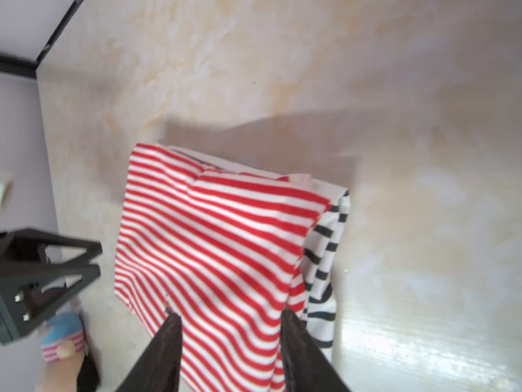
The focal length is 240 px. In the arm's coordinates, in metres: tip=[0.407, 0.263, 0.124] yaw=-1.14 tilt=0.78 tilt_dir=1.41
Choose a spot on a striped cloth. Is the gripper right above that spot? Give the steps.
Striped cloth: at (215, 229)
Spot straight below the gripper: (290, 276)
Error right in the image ≈ -0.064 m
Error up in the image ≈ 0.016 m
Image right, in the arm's axes = (cos(yaw), sin(yaw)) = (cos(-1.14), sin(-1.14)) = (0.418, -0.909)
Image up, in the arm's axes = (-sin(yaw), cos(yaw)) = (0.909, 0.418)
Move = error right × image right + error up × image up = -0.064 × (0.418, -0.909) + 0.016 × (0.909, 0.418) = (-0.012, 0.065) m
Target = tip + move = (0.407, 0.263) + (-0.012, 0.065) = (0.395, 0.328) m
Distance to move = √((-0.012)² + 0.065²) = 0.066 m
Lined up (within 0.02 m)? 0.066 ≥ 0.02, so no
